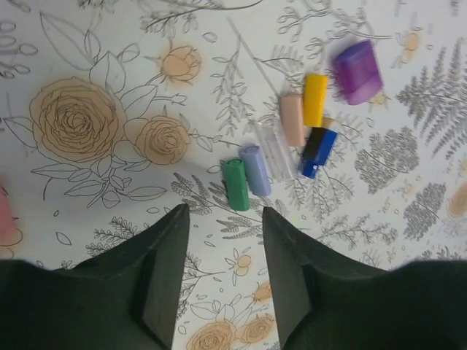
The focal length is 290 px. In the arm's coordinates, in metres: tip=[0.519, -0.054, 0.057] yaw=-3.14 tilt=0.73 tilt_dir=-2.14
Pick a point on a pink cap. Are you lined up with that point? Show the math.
Pink cap: pixel (290, 102)
Spot straight below the gripper: (206, 196)
Gap right in the picture ≈ 0.048 m
Gap up in the picture ≈ 0.054 m
Picture right, in the arm's axes = (cos(yaw), sin(yaw)) = (cos(-3.14), sin(-3.14)) = (-1.000, -0.002)
Picture up, in the arm's axes = (-sin(yaw), cos(yaw)) = (0.002, -1.000)
Move = gap right · picture right + gap up · picture up = 0.048 · (-1.000, -0.002) + 0.054 · (0.002, -1.000) = (-0.048, -0.054) m
Target = tip + move = (0.519, -0.054) + (-0.048, -0.054) = (0.471, -0.108) m
Length of the move = √((-0.048)² + (-0.054)²) = 0.072 m
Lined up (within 0.02 m)? 0.072 ≥ 0.02, so no
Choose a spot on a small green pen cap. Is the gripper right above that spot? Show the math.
Small green pen cap: pixel (234, 168)
Spot straight below the gripper: (206, 196)
Gap right in the picture ≈ 0.013 m
Gap up in the picture ≈ 0.018 m
Picture right, in the arm's axes = (cos(yaw), sin(yaw)) = (cos(-3.14), sin(-3.14)) = (-1.000, -0.002)
Picture up, in the arm's axes = (-sin(yaw), cos(yaw)) = (0.002, -1.000)
Move = gap right · picture right + gap up · picture up = 0.013 · (-1.000, -0.002) + 0.018 · (0.002, -1.000) = (-0.013, -0.018) m
Target = tip + move = (0.519, -0.054) + (-0.013, -0.018) = (0.506, -0.072) m
Length of the move = √((-0.013)² + (-0.018)²) = 0.022 m
Lined up (within 0.02 m)? 0.022 ≥ 0.02, so no
